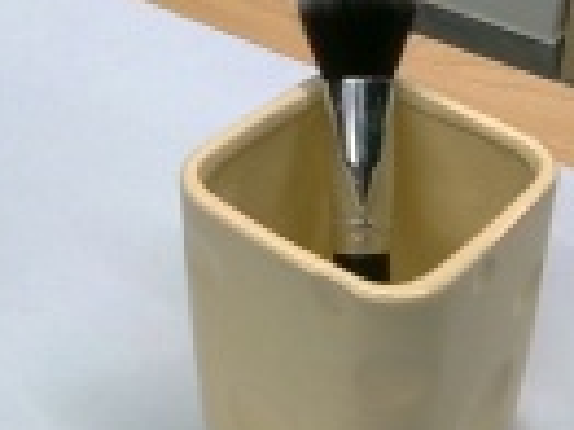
1. I want the depth gap: how far behind pixel [431, 423] is pixel [111, 357], in inches? Round it.
4 inches
2. I want the depth gap: how far behind pixel [24, 361] is pixel [50, 76], in inches? Round it.
6 inches
3. I want the depth gap: how far behind pixel [479, 138] is pixel [98, 98], in inches? Round it.
8 inches
4. how far apart pixel [431, 423] and pixel [111, 357]
(Unit: inches) Round it.
6 inches
